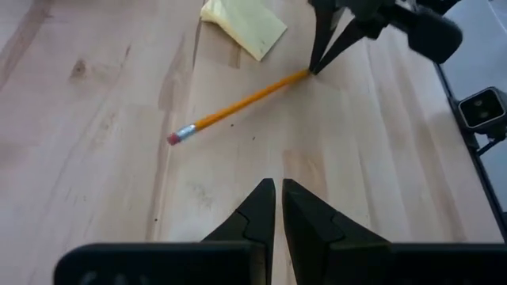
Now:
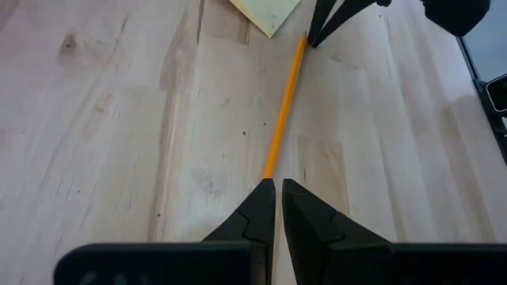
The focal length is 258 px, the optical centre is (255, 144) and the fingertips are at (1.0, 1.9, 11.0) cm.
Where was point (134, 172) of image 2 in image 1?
[134, 182]
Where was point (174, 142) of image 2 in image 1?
[171, 155]
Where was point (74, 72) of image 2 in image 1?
[83, 93]
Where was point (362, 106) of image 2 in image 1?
[343, 122]
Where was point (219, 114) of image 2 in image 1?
[212, 131]
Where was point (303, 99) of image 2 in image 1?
[289, 116]
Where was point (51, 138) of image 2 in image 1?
[62, 150]
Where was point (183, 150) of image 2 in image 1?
[179, 161]
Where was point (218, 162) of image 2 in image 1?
[210, 172]
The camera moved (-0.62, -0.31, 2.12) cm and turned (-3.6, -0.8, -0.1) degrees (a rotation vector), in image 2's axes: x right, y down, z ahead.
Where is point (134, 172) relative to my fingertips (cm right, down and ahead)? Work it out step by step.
Match in image 1: (134, 182)
Lens distortion: small
With the camera's turn undone = (134, 182) rotated by (3.6, 0.8, 0.1) degrees = (139, 165)
Shift in y = 165 - 172 = -7 px, too small to triangulate
Depth ≈ 15.6 cm
Right of the camera = (x - centre x) × depth / focal length = (134 - 255) × 15.6 / 258 = -7.3 cm
Down from the camera = (y - centre y) × depth / focal length = (172 - 144) × 15.6 / 258 = 1.7 cm
Offset = (right, down, depth) - fingertips = (-7.3, 1.7, 15.6) - (1.0, 1.9, 11.0) = (-8.3, -0.2, 4.6) cm
Between the fingers? no
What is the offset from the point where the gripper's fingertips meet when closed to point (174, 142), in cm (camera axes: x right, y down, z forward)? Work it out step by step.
Match in image 1: (171, 155)
Lens distortion: small
With the camera's turn undone = (171, 155) rotated by (3.6, 0.8, 0.1) degrees = (175, 139)
Shift in y = 139 - 142 = -3 px, too small to triangulate
Depth ≈ 17.2 cm
Right of the camera = (x - centre x) × depth / focal length = (174 - 255) × 17.2 / 258 = -5.4 cm
Down from the camera = (y - centre y) × depth / focal length = (142 - 144) × 17.2 / 258 = -0.1 cm
Offset = (right, down, depth) - fingertips = (-5.4, -0.1, 17.2) - (1.0, 1.9, 11.0) = (-6.4, -2.0, 6.2) cm
Between the fingers? no
